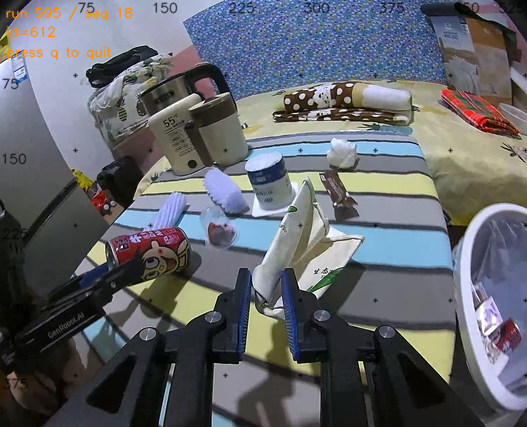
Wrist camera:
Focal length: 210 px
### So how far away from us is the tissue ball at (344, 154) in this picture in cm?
27.1

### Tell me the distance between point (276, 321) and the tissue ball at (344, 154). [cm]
22.6

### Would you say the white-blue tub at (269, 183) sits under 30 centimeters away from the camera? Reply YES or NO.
YES

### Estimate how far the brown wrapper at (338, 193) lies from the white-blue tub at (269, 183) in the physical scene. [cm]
8.2

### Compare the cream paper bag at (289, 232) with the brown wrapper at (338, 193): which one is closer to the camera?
cream paper bag

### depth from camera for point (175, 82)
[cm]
35.0

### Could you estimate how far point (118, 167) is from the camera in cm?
98.8

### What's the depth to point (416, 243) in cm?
16.4

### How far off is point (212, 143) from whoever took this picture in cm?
37.4

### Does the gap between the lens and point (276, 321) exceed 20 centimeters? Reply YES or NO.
NO

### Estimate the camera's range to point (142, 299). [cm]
21.2

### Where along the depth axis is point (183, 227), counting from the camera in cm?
29.9

